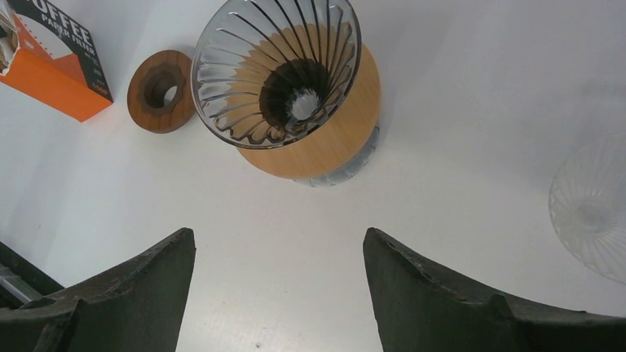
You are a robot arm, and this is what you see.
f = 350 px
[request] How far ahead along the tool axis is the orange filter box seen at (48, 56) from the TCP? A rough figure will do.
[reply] 28 centimeters
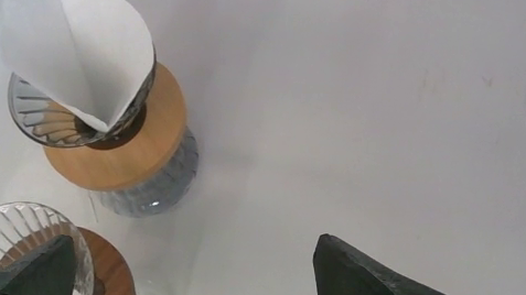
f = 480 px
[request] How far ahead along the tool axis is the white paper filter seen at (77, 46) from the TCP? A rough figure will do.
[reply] 22 centimeters
